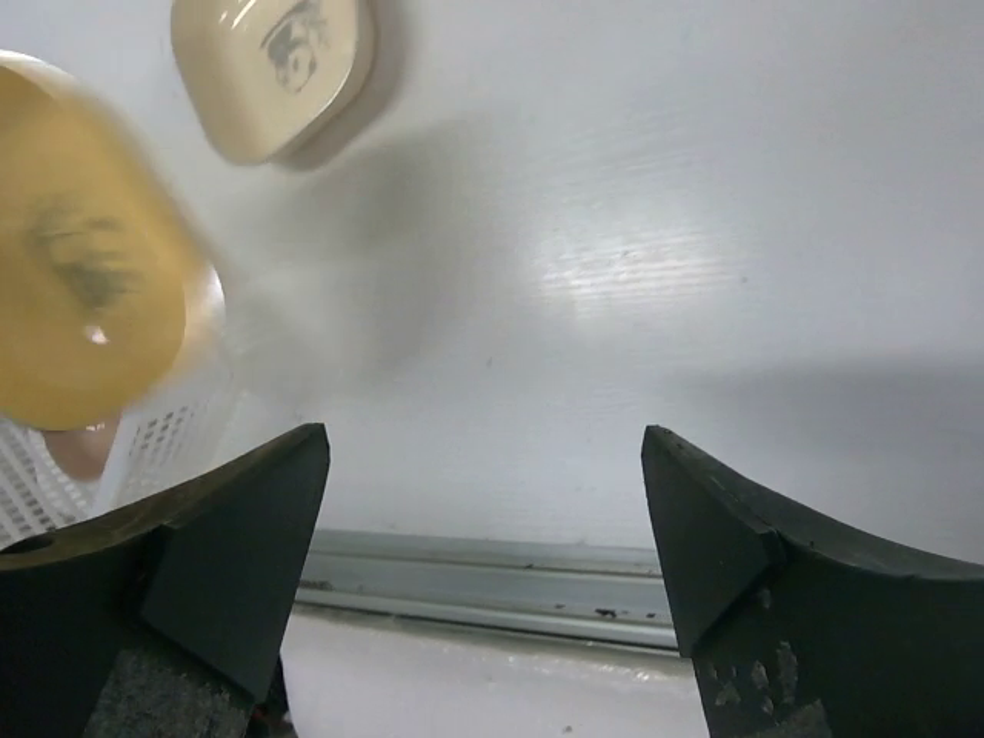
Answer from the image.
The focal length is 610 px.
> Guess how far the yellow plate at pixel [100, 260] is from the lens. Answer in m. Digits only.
0.260
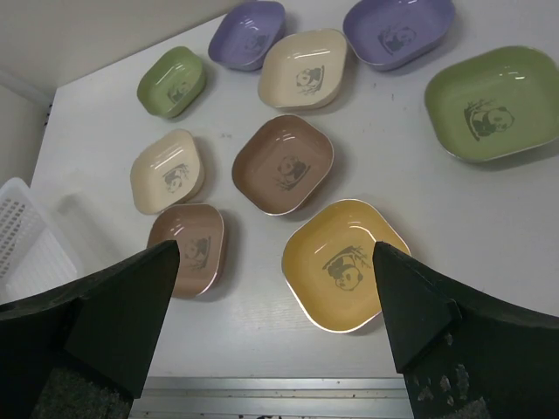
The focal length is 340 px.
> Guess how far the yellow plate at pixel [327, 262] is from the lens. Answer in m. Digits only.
0.454
